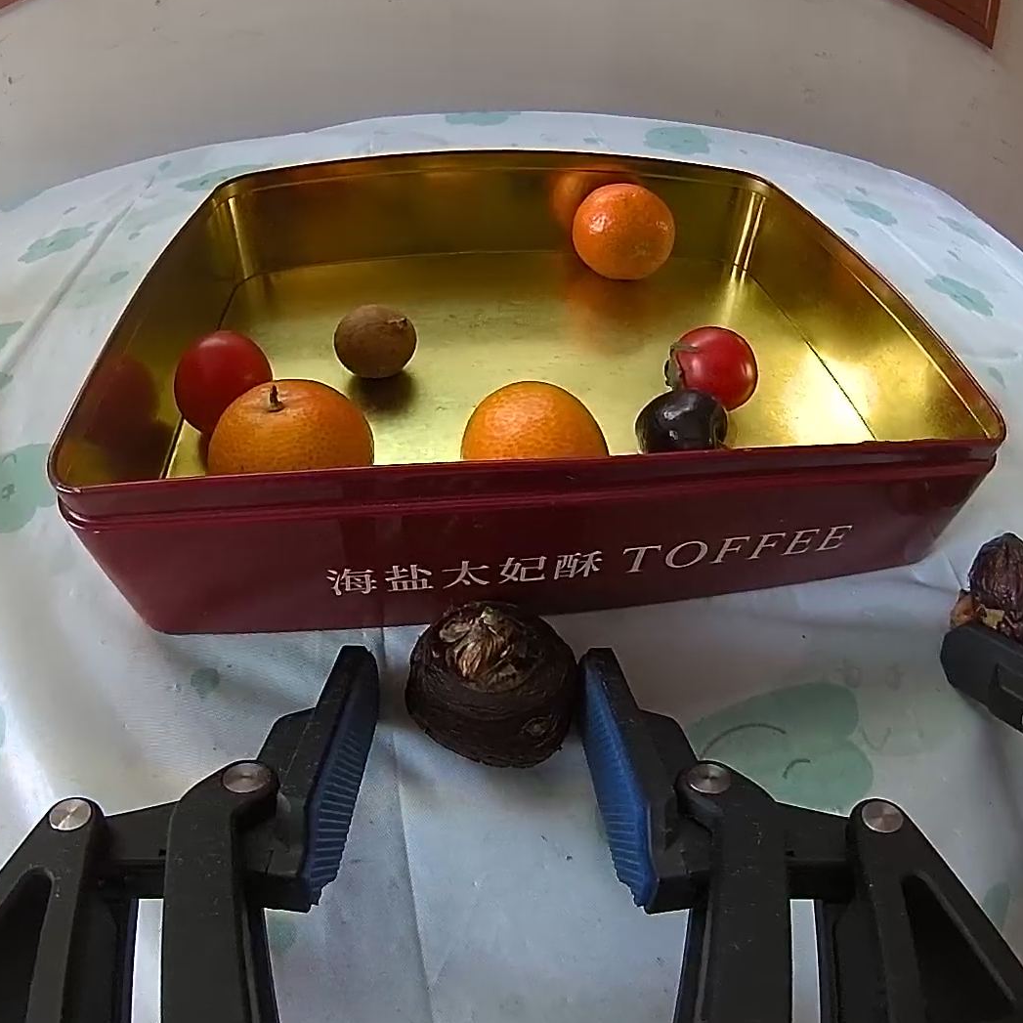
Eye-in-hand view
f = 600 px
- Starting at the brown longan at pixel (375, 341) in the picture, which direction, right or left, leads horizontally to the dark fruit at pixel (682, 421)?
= right
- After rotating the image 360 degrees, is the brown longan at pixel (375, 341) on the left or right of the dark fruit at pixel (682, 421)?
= left
